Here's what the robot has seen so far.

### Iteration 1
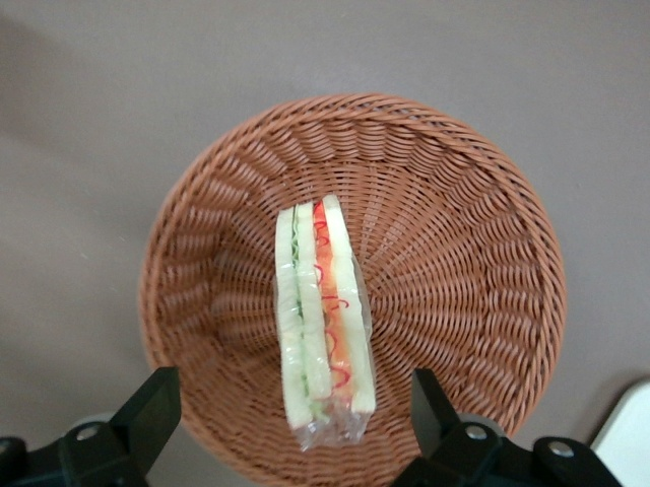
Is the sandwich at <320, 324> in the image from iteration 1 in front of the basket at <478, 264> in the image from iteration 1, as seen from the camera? Yes
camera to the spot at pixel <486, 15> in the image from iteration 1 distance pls The depth is 11.6 inches.

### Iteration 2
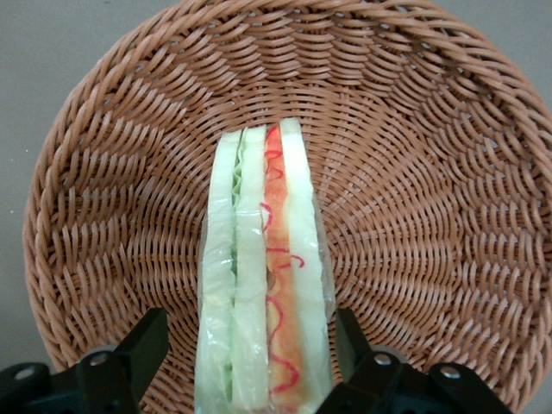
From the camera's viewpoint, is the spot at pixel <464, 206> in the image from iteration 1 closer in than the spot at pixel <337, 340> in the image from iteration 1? No

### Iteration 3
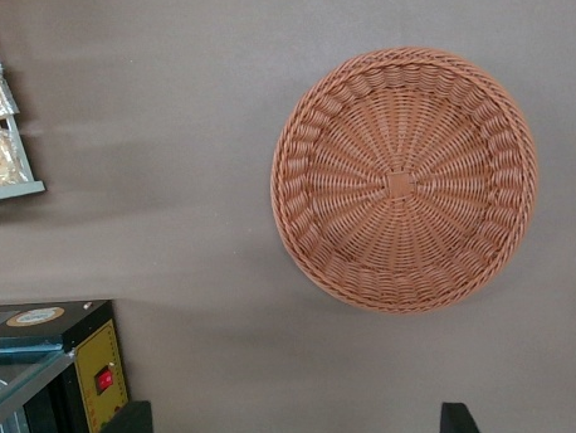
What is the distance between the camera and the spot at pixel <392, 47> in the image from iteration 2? Somewhere near 6.6 inches.
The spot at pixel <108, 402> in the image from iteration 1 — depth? Roughly 13.5 inches from the viewpoint.
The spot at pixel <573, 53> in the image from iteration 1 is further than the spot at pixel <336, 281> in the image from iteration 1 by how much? It's 2.5 inches deeper.
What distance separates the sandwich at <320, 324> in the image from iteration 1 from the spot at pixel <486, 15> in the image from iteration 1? Straight line: 10.3 inches.
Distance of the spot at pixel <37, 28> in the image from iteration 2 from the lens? Looks like 8.4 inches.
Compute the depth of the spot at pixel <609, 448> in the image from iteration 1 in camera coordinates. I'd estimate 13.2 inches.
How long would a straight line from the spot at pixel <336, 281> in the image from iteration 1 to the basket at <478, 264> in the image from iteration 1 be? roughly 5.2 inches
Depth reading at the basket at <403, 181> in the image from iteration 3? That's 22.5 inches.
